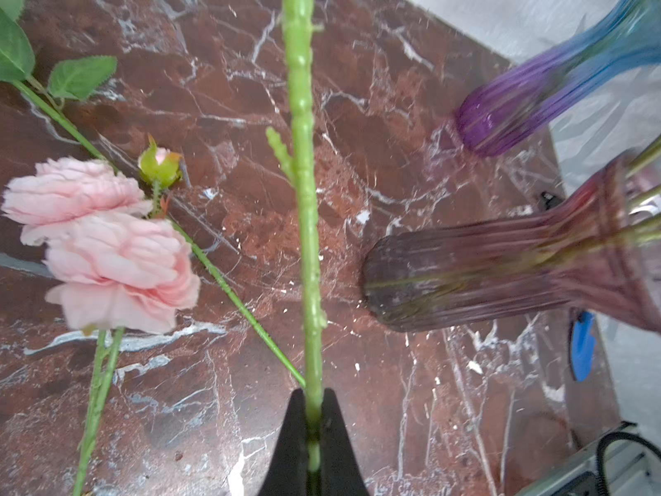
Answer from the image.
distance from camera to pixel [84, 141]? 0.202 meters
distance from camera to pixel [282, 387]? 0.250 meters
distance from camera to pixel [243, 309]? 0.242 meters
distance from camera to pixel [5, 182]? 0.182 meters
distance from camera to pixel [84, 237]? 0.120 meters
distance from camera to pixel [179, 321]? 0.219 meters
